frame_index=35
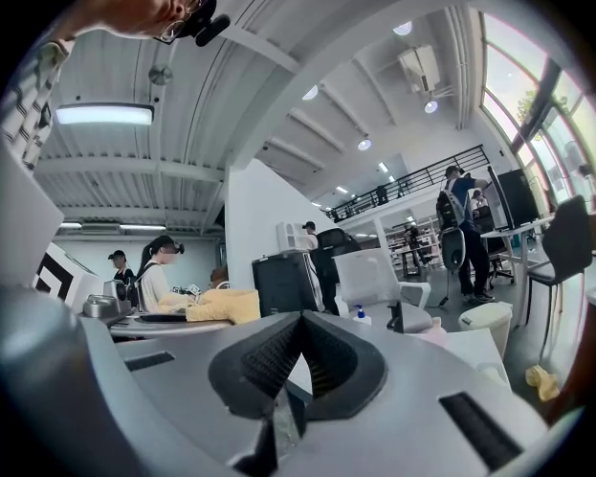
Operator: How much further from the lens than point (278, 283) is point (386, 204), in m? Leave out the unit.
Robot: 3.40
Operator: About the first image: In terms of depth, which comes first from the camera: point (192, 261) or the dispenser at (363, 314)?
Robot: dispenser at (363, 314)
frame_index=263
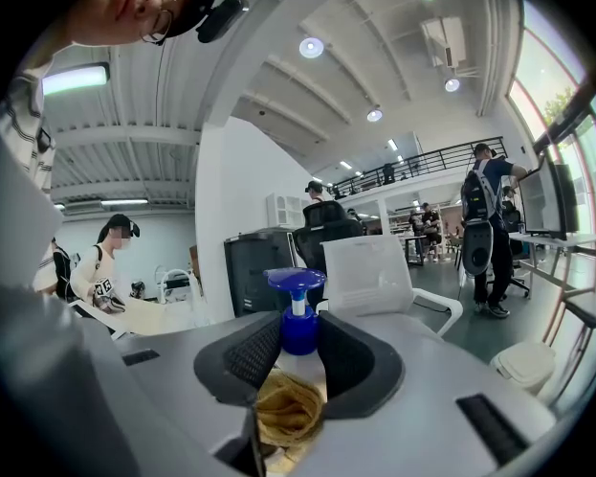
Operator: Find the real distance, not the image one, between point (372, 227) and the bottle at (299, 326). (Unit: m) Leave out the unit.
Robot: 5.87
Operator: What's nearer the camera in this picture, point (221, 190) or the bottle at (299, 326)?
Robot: bottle at (299, 326)
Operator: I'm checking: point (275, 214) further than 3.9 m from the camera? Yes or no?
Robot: no
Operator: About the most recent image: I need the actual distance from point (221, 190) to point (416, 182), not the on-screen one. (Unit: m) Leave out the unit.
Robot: 5.47
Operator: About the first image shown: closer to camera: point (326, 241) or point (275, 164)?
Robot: point (326, 241)
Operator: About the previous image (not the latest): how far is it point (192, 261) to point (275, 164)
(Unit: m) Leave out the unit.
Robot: 4.96
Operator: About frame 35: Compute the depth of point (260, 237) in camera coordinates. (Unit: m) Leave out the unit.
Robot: 2.83
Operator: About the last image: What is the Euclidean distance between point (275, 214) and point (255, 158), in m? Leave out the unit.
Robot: 1.22
